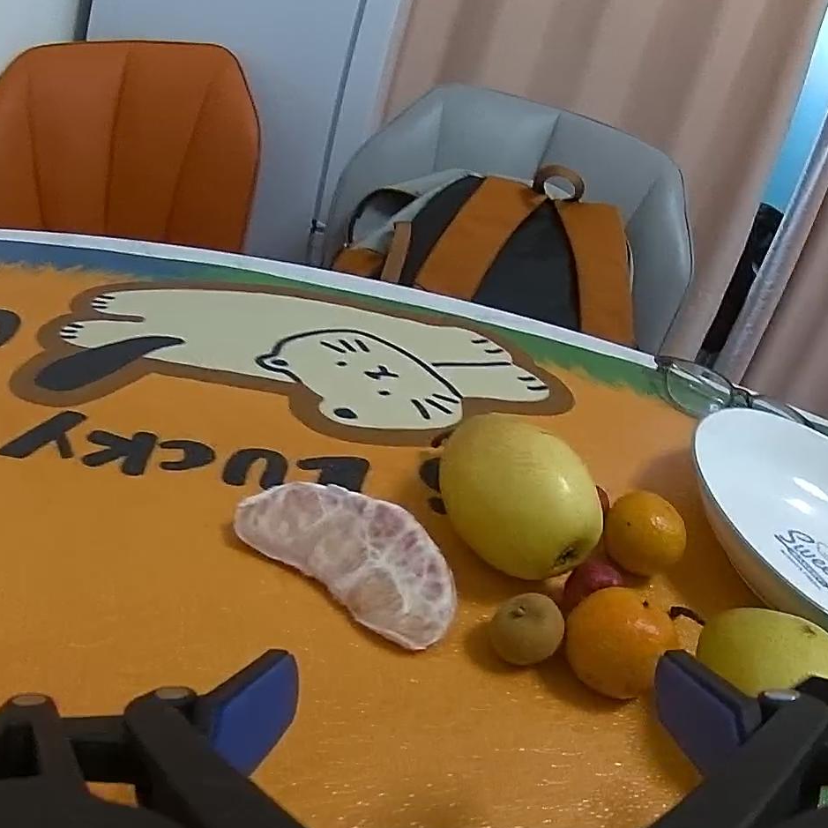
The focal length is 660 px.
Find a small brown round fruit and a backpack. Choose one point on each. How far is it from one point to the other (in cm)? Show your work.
Small brown round fruit: pixel (526, 630), depth ≈ 23.4 cm
Backpack: pixel (502, 243), depth ≈ 71.5 cm
Difference across the image ≈ 34.5 cm
Depth difference = 71.5 - 23.4 = 48.1 cm
Total distance = √(difference across the image² + depth difference²) = √(34.5² + 48.1²) = 59.2 cm
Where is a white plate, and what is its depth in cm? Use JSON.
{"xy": [816, 530], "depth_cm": 37.7}
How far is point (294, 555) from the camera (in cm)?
24.7
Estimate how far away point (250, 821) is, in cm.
6.4
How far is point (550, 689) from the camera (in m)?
0.241
